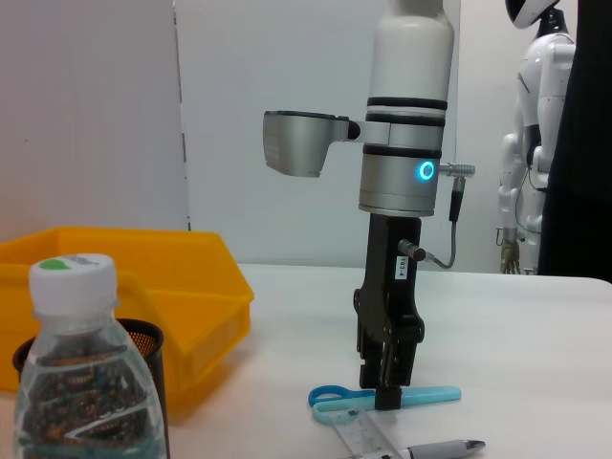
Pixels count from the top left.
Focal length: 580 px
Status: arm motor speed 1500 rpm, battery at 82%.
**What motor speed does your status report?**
1500 rpm

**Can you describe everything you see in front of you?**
A white and silver robot arm with a black gripper reaches down to a white table, where there are light blue scissors, a clear ruler and a grey pen. On the left are a clear plastic bottle with a white cap, a black mesh holder and a yellow bin. White panels stand behind the table, and part of another white robot arm shows at the right.

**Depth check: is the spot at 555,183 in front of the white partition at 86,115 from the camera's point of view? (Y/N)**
N.

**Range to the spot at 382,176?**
15.0 in.

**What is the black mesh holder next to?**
It is next to the yellow bin, behind the clear plastic bottle.

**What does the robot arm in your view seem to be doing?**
Picking up items from the table

